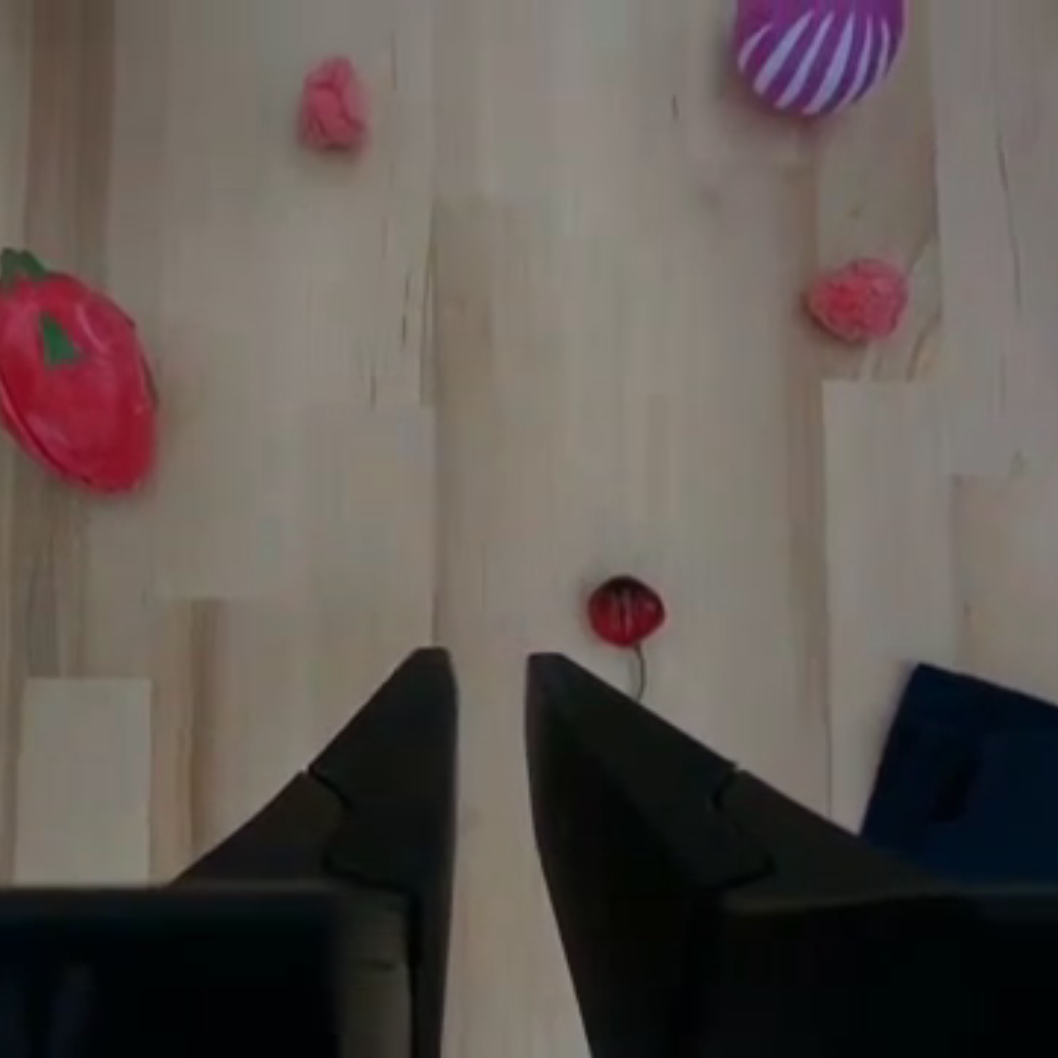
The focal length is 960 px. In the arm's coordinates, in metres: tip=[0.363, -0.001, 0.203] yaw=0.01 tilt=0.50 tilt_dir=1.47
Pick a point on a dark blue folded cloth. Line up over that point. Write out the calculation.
Dark blue folded cloth: pixel (1044, 789)
Where the gripper would land: (401, 689)
Error right in the picture ≈ 0.217 m
Error up in the picture ≈ -0.035 m
Picture right, in the arm's axes = (cos(yaw), sin(yaw)) = (cos(0.01), sin(0.01)) = (1.000, 0.010)
Picture up, in the arm's axes = (-sin(yaw), cos(yaw)) = (-0.010, 1.000)
Move = error right × picture right + error up × picture up = 0.217 × (1.000, 0.010) + (-0.035) × (-0.010, 1.000) = (0.217, -0.033) m
New position = tip + move = (0.363, -0.001) + (0.217, -0.033) = (0.580, -0.034) m
Length of the move = √(0.217² + (-0.033)²) = 0.219 m
Lined up to begin with (within 0.02 m)? 0.219 ≥ 0.02, so no
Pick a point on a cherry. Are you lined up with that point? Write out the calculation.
Cherry: pixel (627, 612)
Where the gripper would land: (401, 689)
Error right in the picture ≈ 0.073 m
Error up in the picture ≈ 0.024 m
Picture right, in the arm's axes = (cos(yaw), sin(yaw)) = (cos(0.01), sin(0.01)) = (1.000, 0.010)
Picture up, in the arm's axes = (-sin(yaw), cos(yaw)) = (-0.010, 1.000)
Move = error right × picture right + error up × picture up = 0.073 × (1.000, 0.010) + 0.024 × (-0.010, 1.000) = (0.073, 0.025) m
New position = tip + move = (0.363, -0.001) + (0.073, 0.025) = (0.436, 0.024) m
Length of the move = √(0.073² + 0.025²) = 0.077 m
Lined up (within 0.02 m)? 0.077 ≥ 0.02, so no
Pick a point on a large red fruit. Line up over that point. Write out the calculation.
Large red fruit: pixel (69, 374)
Where the gripper would land: (401, 689)
Error right in the picture ≈ -0.098 m
Error up in the picture ≈ 0.090 m
Picture right, in the arm's axes = (cos(yaw), sin(yaw)) = (cos(0.01), sin(0.01)) = (1.000, 0.010)
Picture up, in the arm's axes = (-sin(yaw), cos(yaw)) = (-0.010, 1.000)
Move = error right × picture right + error up × picture up = -0.098 × (1.000, 0.010) + 0.090 × (-0.010, 1.000) = (-0.099, 0.089) m
New position = tip + move = (0.363, -0.001) + (-0.099, 0.089) = (0.264, 0.088) m
Length of the move = √((-0.099)² + 0.089²) = 0.133 m
Lined up to begin with (within 0.02 m)? 0.133 ≥ 0.02, so no
